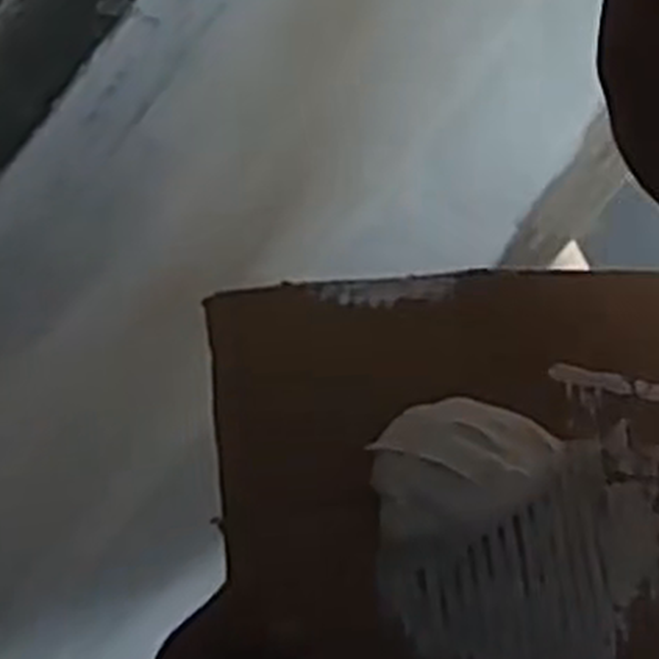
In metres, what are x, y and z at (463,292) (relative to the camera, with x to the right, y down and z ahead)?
(0.056, -0.015, 0.477)

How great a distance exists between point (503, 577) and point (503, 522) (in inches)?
0.82

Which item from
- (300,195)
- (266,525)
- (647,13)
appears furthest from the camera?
(300,195)

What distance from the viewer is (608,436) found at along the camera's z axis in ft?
1.516

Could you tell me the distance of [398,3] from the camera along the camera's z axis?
1.678ft

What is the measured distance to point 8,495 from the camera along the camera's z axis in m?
0.536

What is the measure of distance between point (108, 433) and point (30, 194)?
212mm

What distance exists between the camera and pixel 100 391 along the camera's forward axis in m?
0.531

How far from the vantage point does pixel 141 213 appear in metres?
0.446

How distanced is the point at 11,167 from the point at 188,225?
14.2cm

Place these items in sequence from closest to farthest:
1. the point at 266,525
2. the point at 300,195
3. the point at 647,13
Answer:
the point at 647,13 < the point at 266,525 < the point at 300,195

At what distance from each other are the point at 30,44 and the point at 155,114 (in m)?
0.054

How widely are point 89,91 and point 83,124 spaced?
0.012m

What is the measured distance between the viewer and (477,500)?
432 mm

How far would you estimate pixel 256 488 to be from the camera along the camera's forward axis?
0.443 m

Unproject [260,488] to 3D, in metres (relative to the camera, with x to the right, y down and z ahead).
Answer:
(-0.026, 0.060, 0.442)

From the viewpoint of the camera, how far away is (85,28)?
35.2 centimetres

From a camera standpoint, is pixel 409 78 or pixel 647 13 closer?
pixel 647 13

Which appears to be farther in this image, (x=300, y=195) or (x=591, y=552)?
(x=300, y=195)

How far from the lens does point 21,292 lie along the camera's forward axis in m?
0.415

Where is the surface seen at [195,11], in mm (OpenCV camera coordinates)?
(-42, -101, 378)

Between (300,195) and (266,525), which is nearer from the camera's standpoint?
(266,525)

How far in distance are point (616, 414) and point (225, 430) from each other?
0.159m
